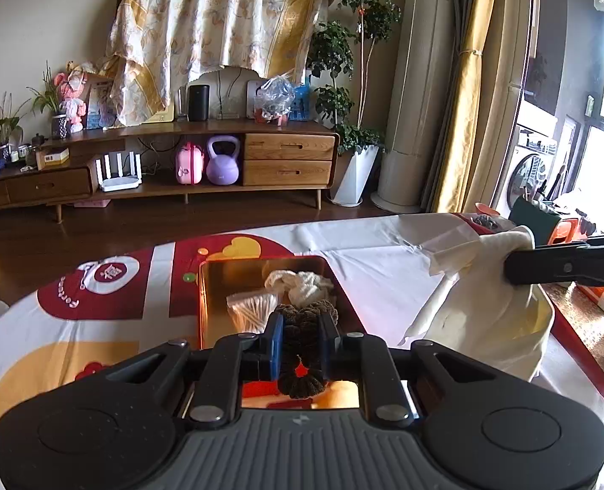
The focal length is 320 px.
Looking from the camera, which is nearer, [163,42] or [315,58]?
[163,42]

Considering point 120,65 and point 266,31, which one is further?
point 266,31

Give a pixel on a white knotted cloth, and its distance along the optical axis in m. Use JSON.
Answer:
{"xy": [303, 286], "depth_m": 0.415}

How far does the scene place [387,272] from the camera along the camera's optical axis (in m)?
0.55

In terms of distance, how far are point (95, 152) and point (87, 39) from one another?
70.1 centimetres

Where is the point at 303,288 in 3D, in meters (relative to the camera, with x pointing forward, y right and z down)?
(0.412, 0.002, 0.057)

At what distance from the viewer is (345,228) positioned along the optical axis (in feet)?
2.21

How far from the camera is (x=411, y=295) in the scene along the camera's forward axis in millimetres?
499

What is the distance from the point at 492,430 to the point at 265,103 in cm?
171.4

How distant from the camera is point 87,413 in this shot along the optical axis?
49 mm

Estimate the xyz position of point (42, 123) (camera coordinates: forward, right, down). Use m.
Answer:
(1.301, -1.537, -0.719)

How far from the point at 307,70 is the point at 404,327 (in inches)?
62.95

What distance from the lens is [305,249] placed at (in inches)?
23.16

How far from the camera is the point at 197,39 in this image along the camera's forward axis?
1341mm

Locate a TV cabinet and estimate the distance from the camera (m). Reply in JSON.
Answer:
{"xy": [218, 165], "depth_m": 1.581}

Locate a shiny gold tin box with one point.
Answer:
(210,301)

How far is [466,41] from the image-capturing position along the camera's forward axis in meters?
1.30

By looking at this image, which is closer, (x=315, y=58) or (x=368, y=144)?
(x=315, y=58)

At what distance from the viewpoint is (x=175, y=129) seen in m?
1.43

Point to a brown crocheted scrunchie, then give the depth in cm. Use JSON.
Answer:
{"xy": [307, 335], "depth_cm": 14.5}

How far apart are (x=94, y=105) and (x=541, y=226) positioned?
2.08 m
